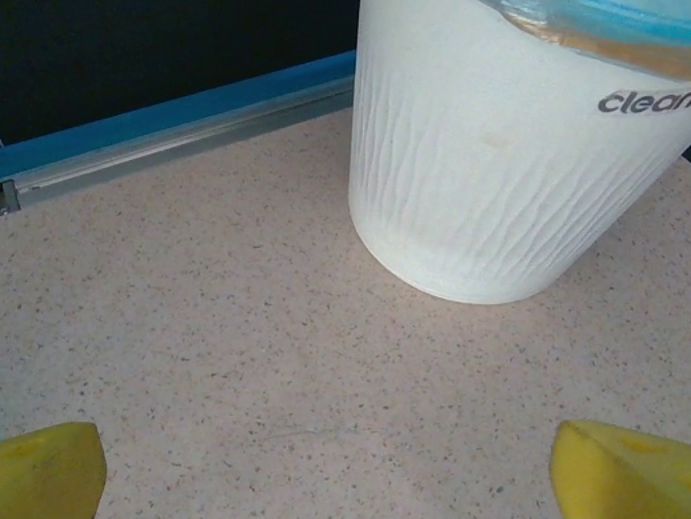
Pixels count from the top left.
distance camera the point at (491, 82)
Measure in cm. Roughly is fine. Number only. 27
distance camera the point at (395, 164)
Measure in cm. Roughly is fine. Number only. 36
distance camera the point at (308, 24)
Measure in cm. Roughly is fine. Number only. 59
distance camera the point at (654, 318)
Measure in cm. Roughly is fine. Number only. 46
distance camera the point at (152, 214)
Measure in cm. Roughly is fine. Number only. 47
